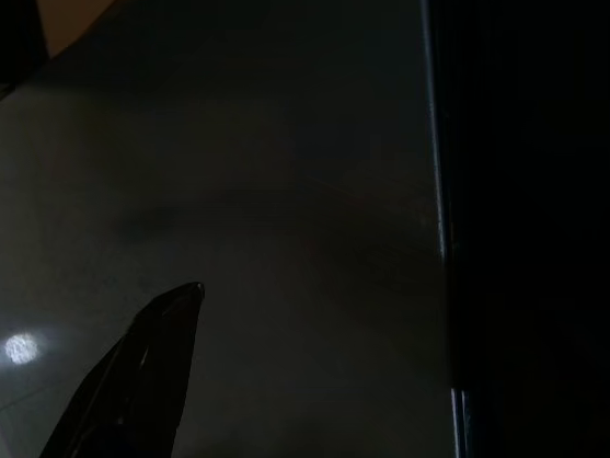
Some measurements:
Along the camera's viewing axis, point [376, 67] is 10 centimeters out.
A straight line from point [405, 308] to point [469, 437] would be 3 centimeters long.
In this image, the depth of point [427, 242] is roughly 10 centimeters.
